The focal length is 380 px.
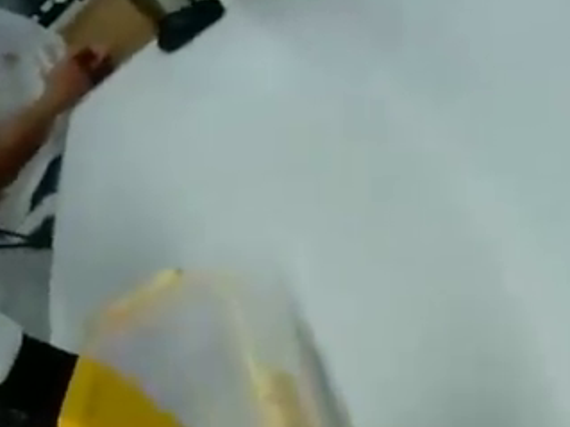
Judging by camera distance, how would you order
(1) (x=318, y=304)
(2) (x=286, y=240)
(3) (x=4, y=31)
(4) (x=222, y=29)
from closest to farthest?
1. (1) (x=318, y=304)
2. (2) (x=286, y=240)
3. (4) (x=222, y=29)
4. (3) (x=4, y=31)

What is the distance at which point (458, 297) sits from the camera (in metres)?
0.175

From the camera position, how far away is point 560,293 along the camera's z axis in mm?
152

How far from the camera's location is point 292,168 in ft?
0.862

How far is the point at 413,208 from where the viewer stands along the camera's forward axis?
0.688ft

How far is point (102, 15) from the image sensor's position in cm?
138.5

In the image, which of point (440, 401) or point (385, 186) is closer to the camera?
point (440, 401)

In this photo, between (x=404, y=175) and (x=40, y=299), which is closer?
(x=404, y=175)

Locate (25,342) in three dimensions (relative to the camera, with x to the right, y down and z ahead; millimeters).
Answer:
(-75, 35, 86)

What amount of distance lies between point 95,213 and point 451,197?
325mm

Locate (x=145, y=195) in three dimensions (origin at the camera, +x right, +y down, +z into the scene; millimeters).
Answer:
(-125, -19, 325)

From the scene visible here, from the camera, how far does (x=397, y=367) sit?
0.564 feet

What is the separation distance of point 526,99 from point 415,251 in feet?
0.451

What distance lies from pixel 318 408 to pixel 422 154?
161 millimetres

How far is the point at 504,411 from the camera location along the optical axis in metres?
0.138

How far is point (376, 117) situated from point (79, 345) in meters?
0.301

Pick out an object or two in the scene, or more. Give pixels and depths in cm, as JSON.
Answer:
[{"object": "container", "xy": [211, 347], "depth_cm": 22.2}, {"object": "table", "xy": [533, 195], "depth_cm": 18.1}]

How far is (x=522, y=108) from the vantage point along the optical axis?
20.9 centimetres
